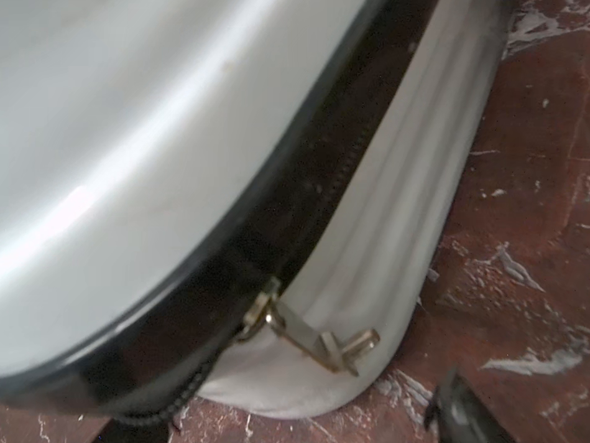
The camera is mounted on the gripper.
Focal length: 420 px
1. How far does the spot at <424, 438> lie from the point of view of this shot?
I'd estimate 17.3 centimeters.
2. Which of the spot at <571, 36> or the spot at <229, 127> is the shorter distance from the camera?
The spot at <229, 127> is closer.
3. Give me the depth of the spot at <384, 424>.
18.2 centimeters or so.
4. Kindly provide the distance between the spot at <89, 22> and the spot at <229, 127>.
Roughly 2.3 centimeters.
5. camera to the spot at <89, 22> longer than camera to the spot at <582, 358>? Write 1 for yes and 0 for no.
0
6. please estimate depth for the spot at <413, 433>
It's roughly 17.5 centimeters from the lens.
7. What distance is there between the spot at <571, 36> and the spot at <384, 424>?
Approximately 20.1 centimeters.
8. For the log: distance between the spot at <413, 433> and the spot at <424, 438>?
The distance is about 0.4 centimeters.
